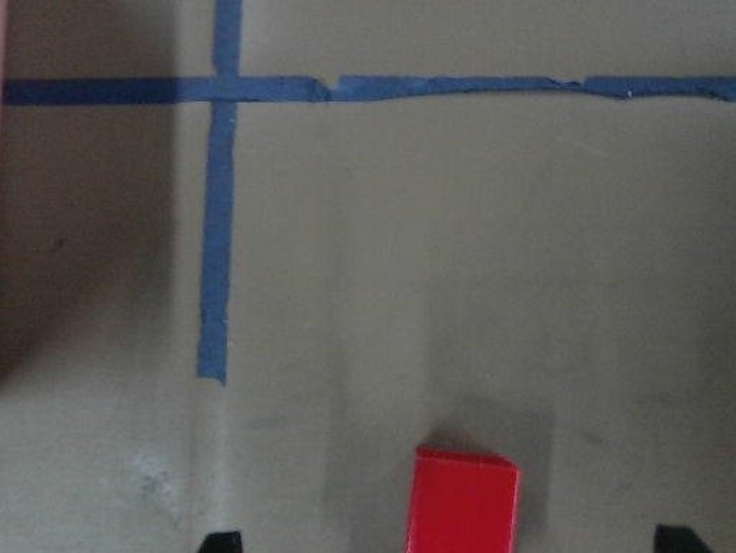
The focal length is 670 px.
Compared with pixel (19, 427), is pixel (488, 508) closer to the camera? Reply YES or NO. YES
What's the 3D distance pixel (401, 375) to pixel (352, 348)? Tell me briefly. The distance of pixel (401, 375) from pixel (352, 348) is about 20 millimetres.
Pixel (589, 6) and pixel (19, 427): distance? Tell me briefly. Between pixel (589, 6) and pixel (19, 427), the distance is 252 millimetres.
What distance separates pixel (401, 375) from the camera? Tell me briefly. Pixel (401, 375) sits 231 millimetres from the camera.
